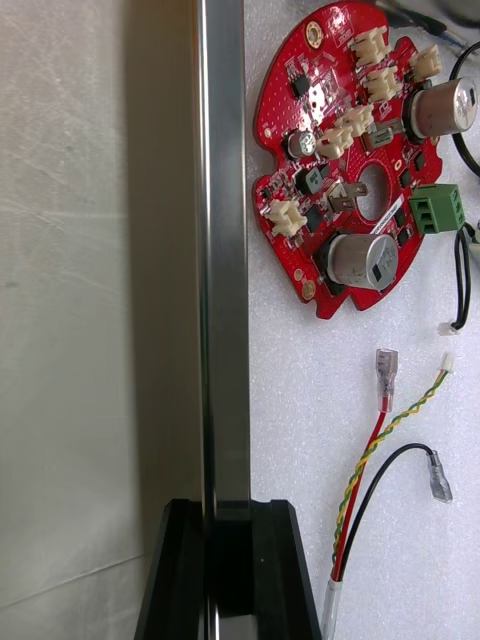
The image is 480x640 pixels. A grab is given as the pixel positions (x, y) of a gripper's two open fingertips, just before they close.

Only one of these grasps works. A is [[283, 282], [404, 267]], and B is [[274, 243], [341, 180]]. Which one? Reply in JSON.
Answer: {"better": "A", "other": "misses"}

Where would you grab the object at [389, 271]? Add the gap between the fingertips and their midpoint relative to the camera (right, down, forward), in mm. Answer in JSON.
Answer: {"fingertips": [[349, 202], [351, 318]], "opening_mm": 41, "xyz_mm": [42, -21, 141]}

